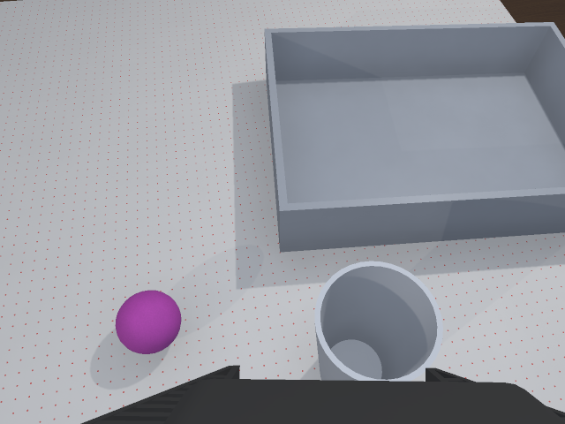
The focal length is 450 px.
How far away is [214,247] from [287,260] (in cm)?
6.1

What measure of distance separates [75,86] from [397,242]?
36.0 cm

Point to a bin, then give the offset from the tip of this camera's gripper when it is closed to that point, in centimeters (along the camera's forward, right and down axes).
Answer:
(441, 136), offset (28.5, 14.0, -12.8)

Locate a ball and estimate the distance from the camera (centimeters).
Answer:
(148, 321), 29.6 centimeters

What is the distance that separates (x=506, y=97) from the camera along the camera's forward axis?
46.7 centimetres

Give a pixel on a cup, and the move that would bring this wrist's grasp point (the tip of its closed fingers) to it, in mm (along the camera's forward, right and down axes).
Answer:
(376, 324), offset (147, 46, 21)

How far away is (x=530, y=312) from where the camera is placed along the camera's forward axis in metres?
0.34

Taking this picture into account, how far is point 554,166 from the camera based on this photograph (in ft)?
1.36

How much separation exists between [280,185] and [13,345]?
8.64 inches

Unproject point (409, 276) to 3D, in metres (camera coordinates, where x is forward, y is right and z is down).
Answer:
(0.244, 0.070, 0.035)

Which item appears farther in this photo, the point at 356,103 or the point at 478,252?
the point at 356,103

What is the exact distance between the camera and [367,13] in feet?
1.80

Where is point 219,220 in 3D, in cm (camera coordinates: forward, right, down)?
(38.6, -5.3, 0.7)

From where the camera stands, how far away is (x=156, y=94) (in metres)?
0.47

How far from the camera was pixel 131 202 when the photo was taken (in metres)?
0.40

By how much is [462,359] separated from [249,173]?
0.23 metres

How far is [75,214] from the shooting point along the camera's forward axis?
15.33 inches

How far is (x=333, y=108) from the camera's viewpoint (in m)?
0.46
